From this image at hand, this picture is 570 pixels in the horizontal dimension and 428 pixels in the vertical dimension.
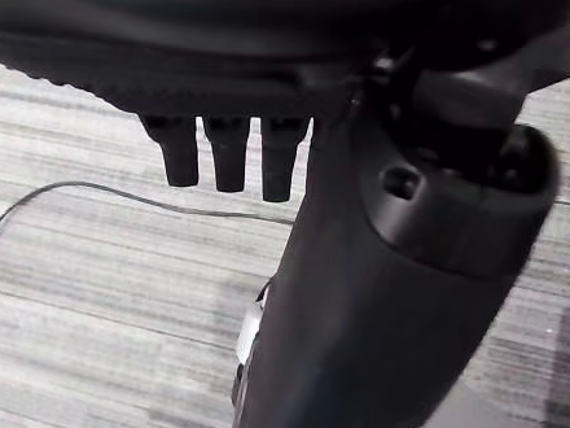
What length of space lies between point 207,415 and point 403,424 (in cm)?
59.6

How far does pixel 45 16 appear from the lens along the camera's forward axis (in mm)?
47

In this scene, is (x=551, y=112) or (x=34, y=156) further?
(x=34, y=156)

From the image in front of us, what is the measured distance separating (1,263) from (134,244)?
24.1 centimetres

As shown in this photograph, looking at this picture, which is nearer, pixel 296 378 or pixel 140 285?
pixel 296 378

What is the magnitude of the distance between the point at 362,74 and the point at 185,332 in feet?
2.027

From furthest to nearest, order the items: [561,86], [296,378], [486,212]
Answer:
[561,86], [296,378], [486,212]

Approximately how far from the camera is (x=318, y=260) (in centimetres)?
8.2

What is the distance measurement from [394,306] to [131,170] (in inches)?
25.29

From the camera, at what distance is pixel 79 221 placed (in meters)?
0.647

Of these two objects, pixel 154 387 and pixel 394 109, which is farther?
pixel 154 387

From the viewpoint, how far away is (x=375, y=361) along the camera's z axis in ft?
0.264

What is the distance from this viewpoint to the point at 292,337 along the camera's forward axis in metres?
0.094

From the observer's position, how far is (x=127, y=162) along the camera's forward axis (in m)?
0.645

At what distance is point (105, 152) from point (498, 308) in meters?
0.684

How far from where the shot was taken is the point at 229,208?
0.622 m

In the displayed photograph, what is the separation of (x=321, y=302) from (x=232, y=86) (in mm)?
47

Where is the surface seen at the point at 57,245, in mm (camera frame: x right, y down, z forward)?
(-387, 54, 648)

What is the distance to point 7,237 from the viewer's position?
0.658 meters

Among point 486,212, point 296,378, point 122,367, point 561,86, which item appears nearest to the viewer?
point 486,212

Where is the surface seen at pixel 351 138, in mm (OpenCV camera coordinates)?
(12, -14, 72)

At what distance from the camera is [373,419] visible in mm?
91

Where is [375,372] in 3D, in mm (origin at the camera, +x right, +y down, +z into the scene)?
(19, 33, 82)
